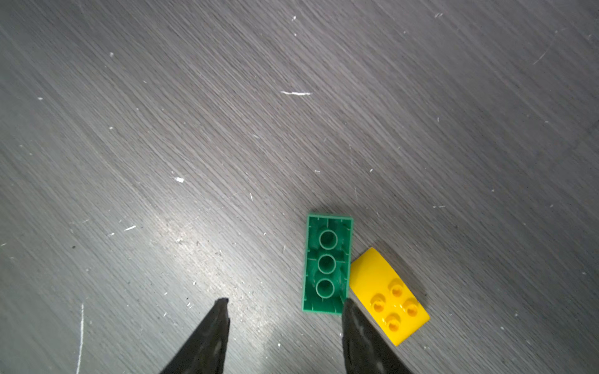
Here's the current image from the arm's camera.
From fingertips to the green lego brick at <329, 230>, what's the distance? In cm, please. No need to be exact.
6 centimetres

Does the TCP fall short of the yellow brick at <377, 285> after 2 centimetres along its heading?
yep

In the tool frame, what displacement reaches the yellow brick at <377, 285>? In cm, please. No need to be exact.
right: 6 centimetres, down: 4 centimetres and forward: 4 centimetres

